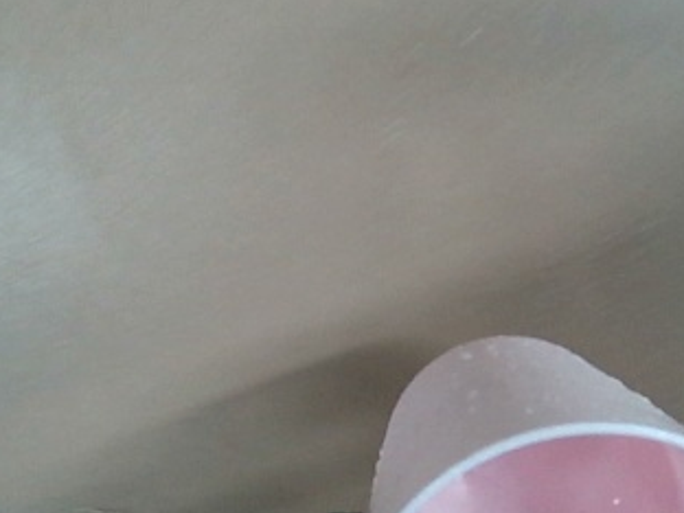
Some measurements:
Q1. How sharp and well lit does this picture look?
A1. Soft, slightly blurry and grainy, with dull lighting

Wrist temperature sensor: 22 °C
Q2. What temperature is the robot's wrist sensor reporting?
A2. The wrist sensor is reporting 22 °C.

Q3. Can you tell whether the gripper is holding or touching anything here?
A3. It isn't clear, as no gripper fingers can be made out for certain and the pale, rounded object in the corner could be part of the gripper or something near it.

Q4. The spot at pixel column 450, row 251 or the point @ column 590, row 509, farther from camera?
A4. spot at pixel column 450, row 251

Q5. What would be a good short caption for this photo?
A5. A pale, rounded object with a white rim and a pink inner area sits in front of a plain brownish-grey surface.

